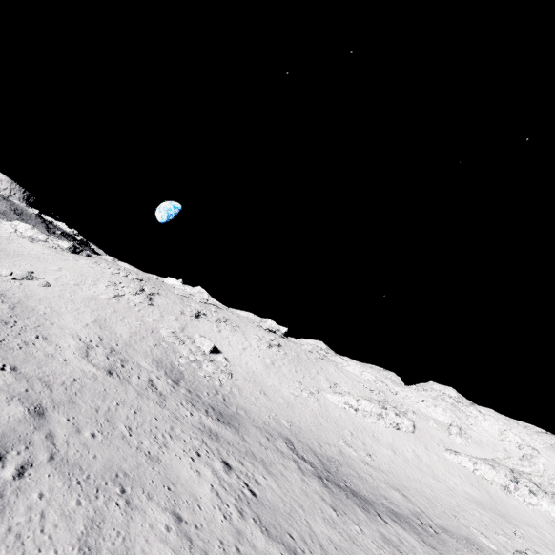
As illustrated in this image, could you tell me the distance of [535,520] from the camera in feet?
99.3

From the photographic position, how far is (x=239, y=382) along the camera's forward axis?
3402 cm

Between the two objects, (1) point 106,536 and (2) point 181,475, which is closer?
(1) point 106,536

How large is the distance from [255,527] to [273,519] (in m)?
1.56

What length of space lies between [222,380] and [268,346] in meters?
15.1

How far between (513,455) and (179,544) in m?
50.6

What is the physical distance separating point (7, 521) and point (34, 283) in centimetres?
3107

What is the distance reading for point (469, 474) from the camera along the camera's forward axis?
34.9 metres

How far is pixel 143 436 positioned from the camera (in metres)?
16.5

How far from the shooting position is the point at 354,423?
37.3 meters

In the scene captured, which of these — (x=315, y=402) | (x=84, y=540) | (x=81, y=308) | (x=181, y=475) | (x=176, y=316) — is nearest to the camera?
(x=84, y=540)

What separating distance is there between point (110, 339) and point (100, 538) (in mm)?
21907

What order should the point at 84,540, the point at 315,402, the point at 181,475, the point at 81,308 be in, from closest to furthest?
the point at 84,540 < the point at 181,475 < the point at 81,308 < the point at 315,402

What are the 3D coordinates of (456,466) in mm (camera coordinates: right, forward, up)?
(21247, 35670, -22774)

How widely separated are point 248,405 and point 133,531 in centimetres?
1990

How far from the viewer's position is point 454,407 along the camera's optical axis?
51.9 m

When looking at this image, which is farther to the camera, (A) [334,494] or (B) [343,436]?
(B) [343,436]

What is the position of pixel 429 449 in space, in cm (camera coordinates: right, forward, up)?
(1900, 3756, -2180)

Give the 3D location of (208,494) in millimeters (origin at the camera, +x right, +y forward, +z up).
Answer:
(-3366, 14315, -10592)

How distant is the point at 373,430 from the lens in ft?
123

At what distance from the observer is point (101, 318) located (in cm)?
3226

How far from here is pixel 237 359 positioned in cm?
3925

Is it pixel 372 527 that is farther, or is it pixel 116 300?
pixel 116 300
